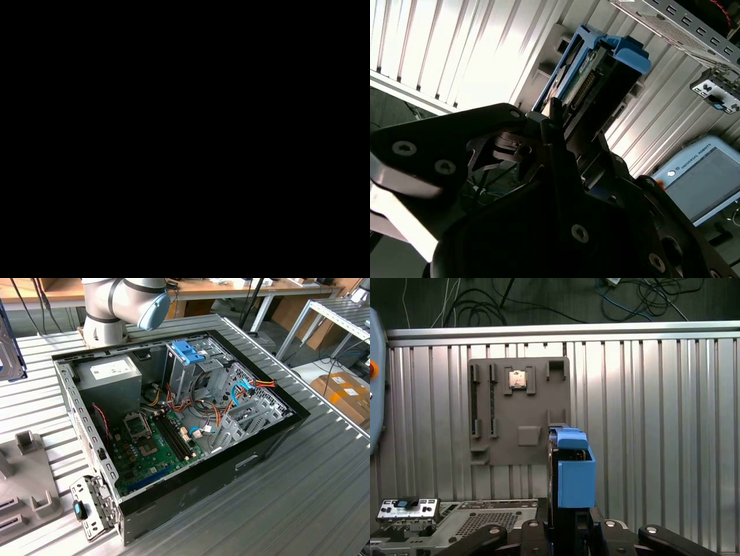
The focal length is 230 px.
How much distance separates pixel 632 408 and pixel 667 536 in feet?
1.326

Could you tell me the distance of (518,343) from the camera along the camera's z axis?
1.567ft

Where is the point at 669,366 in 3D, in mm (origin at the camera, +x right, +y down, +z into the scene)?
(240, -113, 478)

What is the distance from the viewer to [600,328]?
1.556 ft

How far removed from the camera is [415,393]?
47.5 cm

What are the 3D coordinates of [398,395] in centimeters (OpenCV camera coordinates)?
(-32.9, -5.1, 47.4)

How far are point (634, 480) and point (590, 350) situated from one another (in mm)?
287

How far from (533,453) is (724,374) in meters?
0.436

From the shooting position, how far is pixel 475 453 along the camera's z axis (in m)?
0.445

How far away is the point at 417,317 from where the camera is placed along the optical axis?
1.325 meters

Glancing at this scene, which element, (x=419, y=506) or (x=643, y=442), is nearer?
(x=419, y=506)

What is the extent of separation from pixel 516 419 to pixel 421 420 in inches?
8.02

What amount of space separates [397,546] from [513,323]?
1.249 m

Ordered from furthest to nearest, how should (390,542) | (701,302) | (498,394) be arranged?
(701,302) > (498,394) > (390,542)

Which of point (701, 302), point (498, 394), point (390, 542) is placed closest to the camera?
point (390, 542)

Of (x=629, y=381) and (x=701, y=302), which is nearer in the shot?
(x=629, y=381)

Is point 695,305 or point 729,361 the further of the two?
point 695,305

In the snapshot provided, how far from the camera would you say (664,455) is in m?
0.481

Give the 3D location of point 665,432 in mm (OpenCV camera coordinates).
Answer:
(234, 26, 480)

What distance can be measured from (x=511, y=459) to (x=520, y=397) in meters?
0.129

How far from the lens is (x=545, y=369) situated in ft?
1.537

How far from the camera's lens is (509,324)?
1320 millimetres

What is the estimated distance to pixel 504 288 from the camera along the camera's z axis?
1.319 m
